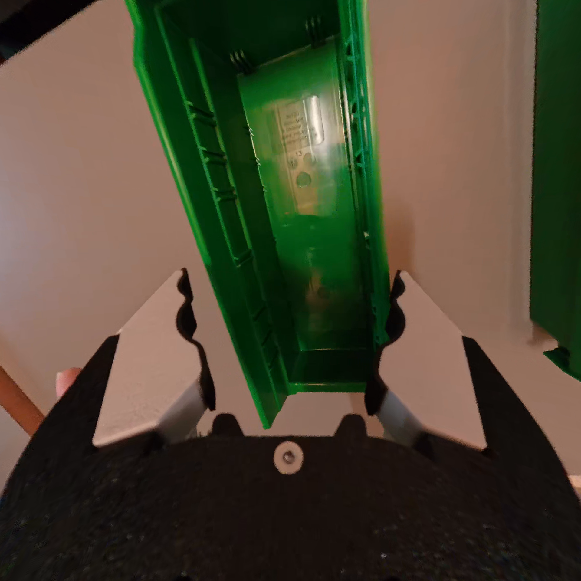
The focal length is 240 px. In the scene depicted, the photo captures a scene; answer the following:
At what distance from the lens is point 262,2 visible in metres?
0.131

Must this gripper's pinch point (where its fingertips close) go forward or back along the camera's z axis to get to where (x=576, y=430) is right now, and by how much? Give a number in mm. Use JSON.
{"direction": "forward", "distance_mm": 116}

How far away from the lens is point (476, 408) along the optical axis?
6.3cm

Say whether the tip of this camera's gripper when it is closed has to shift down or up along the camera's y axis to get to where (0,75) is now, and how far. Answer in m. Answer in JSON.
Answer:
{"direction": "up", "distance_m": 0.178}

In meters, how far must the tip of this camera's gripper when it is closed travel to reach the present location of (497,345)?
0.239

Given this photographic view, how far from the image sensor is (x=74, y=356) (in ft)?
1.144

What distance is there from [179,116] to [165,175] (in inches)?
4.54

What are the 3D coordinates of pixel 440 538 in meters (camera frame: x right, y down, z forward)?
(0.025, 0.041, 0.040)

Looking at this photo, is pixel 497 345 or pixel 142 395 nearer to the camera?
pixel 142 395

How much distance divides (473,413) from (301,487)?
4.8 cm

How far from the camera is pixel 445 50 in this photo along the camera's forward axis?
0.169m

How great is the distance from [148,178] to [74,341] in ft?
0.858

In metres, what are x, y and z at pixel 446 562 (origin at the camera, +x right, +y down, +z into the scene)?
(0.024, 0.042, 0.038)

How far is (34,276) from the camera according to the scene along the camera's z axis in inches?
11.91

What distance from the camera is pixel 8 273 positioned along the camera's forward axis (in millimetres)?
307

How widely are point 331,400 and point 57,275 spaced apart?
37.0cm

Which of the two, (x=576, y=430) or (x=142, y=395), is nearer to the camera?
(x=142, y=395)

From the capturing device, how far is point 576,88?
0.139m

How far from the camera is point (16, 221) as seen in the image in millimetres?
275

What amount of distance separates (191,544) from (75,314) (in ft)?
1.258

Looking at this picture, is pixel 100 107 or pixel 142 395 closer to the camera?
pixel 142 395

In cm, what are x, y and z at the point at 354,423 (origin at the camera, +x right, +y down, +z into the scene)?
(1.6, 3.2, 5.9)

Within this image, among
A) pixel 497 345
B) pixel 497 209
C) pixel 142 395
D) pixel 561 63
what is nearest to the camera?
pixel 142 395

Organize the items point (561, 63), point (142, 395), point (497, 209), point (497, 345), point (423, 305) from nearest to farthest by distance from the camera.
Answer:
point (142, 395) < point (423, 305) < point (561, 63) < point (497, 209) < point (497, 345)

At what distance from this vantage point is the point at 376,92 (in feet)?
0.604

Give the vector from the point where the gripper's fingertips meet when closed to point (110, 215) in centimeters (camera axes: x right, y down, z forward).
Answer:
(-18.9, -6.5, 10.3)

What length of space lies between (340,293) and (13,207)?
367 mm
